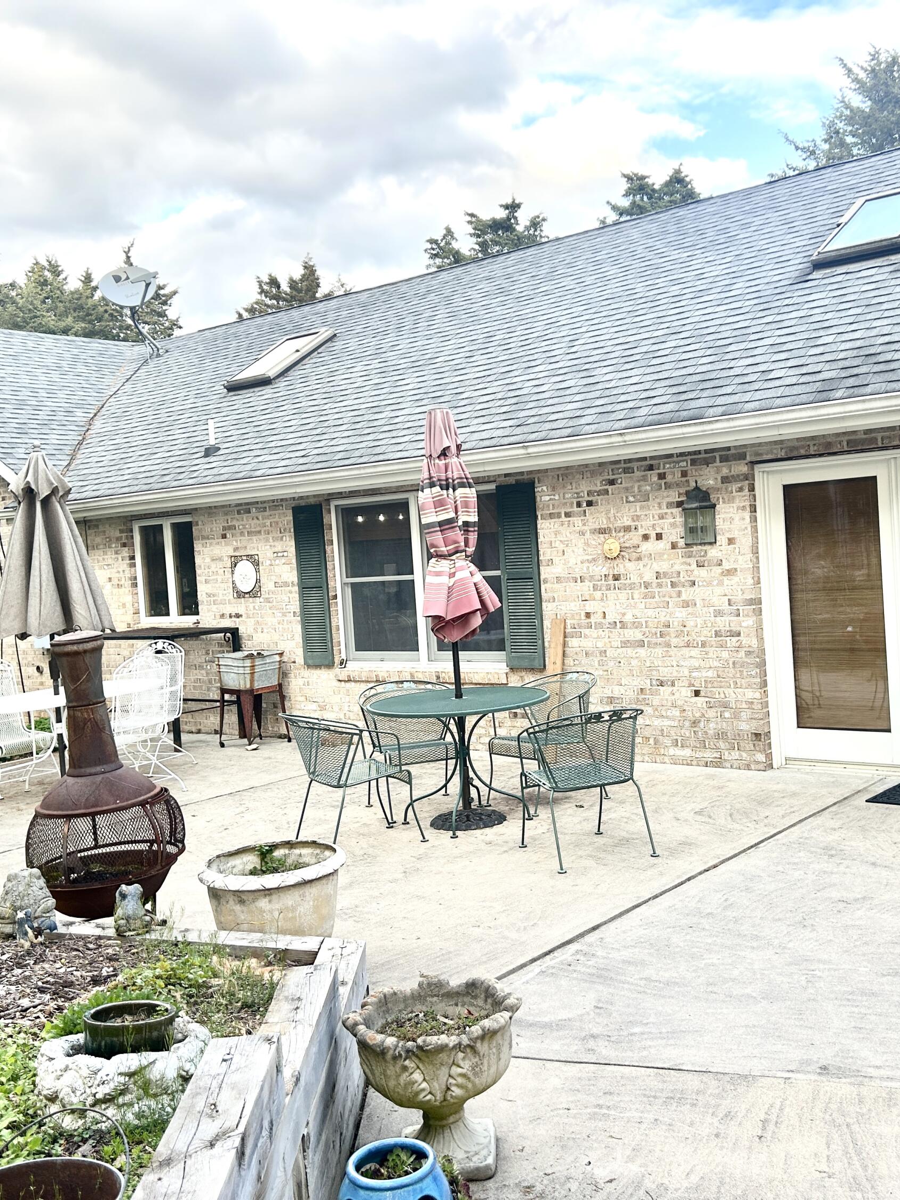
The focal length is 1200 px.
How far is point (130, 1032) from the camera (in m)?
2.766
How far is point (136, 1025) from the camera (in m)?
2.766
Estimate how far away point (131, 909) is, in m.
4.781
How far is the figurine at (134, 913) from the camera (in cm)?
484.6
